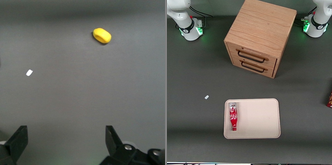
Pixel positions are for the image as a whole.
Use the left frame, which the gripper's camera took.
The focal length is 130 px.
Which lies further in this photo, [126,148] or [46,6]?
[46,6]

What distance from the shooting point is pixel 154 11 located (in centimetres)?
63.4

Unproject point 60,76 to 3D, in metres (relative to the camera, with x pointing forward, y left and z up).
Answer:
(0.619, 0.102, 0.028)

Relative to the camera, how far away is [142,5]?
2.063ft

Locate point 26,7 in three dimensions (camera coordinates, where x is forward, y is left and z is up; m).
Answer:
(0.590, 0.258, 0.346)

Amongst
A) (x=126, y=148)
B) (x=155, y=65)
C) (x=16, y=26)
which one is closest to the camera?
(x=126, y=148)

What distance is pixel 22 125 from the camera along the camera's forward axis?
2.028 ft

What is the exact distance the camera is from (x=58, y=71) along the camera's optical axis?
61.7cm

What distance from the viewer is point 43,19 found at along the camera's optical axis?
59.9 cm

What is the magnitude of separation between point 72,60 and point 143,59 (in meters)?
0.334

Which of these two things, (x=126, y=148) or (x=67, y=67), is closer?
(x=126, y=148)

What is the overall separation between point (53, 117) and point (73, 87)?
17.1 cm

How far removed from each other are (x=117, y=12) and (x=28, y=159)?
827 mm

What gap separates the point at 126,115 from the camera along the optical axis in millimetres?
654

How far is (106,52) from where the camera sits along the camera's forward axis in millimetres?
628

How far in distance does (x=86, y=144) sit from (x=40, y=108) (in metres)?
0.280

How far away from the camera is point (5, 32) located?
0.589 m

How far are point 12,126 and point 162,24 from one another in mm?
864

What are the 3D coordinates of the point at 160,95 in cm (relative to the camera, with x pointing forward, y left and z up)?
(66.1, -37.6, -6.4)

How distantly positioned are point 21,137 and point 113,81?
1.832 ft

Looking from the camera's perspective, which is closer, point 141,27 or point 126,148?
point 126,148

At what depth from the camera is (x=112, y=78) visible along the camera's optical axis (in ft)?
2.092

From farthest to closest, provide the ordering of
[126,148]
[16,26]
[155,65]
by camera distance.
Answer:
[155,65] → [16,26] → [126,148]
